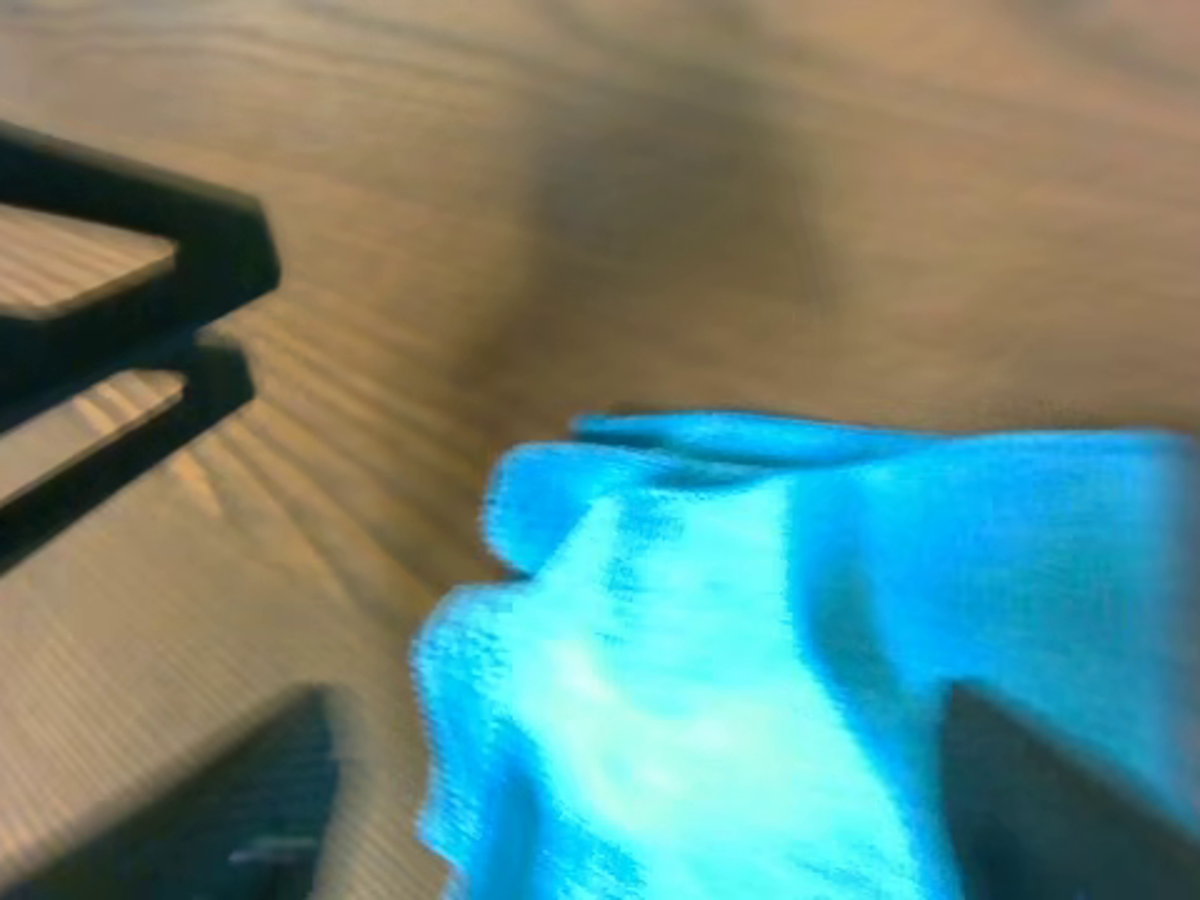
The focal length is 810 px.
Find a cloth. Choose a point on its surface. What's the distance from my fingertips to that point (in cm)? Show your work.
Where the fingertips would meet: at (623, 744), depth ~ 9.5 cm
Cloth: at (786, 571), depth ~ 16.6 cm
Forward = object depth - fingertip depth = 16.6 - 9.5 = 7.1 cm
Right of the fingertips ~ 3.3 cm
Down from the fingertips ~ -0.9 cm
Distance = sqrt(forward**2 + right**2 + down**2) = sqrt(7.1**2 + 3.3**2 + (-0.9)**2) = 7.9 cm
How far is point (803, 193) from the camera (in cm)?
24.5
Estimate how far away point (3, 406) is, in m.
0.104
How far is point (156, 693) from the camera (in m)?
0.285
